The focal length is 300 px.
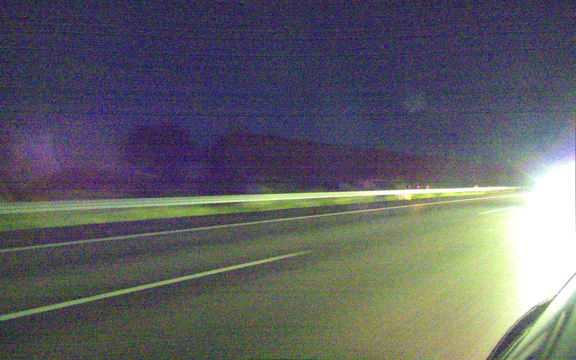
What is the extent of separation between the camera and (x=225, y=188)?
741 inches

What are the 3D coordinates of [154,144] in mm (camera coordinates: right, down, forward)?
(-17869, -4310, 41054)

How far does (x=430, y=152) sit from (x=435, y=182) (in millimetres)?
4623

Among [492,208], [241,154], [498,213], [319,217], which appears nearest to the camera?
[319,217]

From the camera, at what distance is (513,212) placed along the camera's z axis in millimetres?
13634

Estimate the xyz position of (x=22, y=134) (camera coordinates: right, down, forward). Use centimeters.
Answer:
(-2318, -359, 2635)

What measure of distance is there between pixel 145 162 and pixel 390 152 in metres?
31.8

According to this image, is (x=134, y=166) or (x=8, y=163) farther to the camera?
(x=134, y=166)

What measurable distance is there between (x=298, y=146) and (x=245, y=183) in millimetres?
6214

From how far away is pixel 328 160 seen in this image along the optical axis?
26439 millimetres

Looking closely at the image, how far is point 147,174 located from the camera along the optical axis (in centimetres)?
4221

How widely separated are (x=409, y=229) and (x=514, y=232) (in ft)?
9.49

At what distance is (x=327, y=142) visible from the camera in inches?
1038

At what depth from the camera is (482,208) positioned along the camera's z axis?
1527 centimetres

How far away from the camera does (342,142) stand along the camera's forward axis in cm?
2829

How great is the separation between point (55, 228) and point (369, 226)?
9.35 m

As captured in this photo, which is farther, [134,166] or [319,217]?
[134,166]

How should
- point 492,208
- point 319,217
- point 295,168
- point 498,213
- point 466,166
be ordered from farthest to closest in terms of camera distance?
point 466,166 > point 295,168 > point 492,208 > point 498,213 > point 319,217

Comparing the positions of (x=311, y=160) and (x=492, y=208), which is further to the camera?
(x=311, y=160)

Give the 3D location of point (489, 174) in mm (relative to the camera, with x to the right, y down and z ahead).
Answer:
(37128, -362, 53771)

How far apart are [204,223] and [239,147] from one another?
11.6m

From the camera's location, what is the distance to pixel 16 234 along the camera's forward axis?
7.71 m

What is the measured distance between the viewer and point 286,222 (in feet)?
33.3
